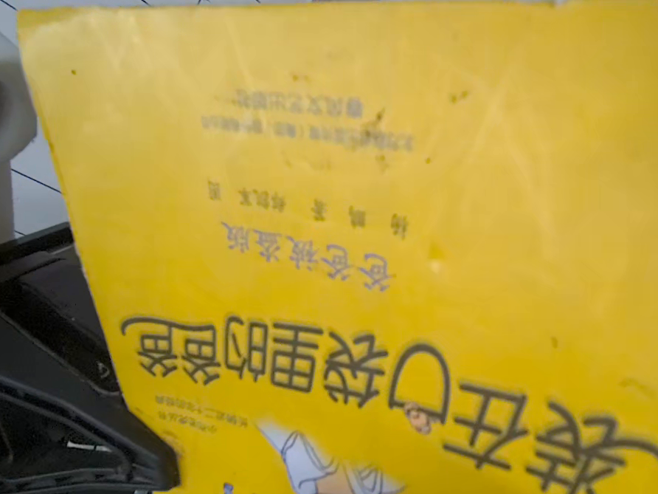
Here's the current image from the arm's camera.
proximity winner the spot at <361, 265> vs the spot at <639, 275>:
the spot at <639, 275>
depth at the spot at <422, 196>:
8 centimeters
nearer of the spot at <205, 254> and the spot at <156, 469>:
the spot at <205, 254>
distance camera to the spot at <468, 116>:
7 centimeters
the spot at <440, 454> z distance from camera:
8 centimeters
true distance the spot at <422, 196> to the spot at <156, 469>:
11 centimeters
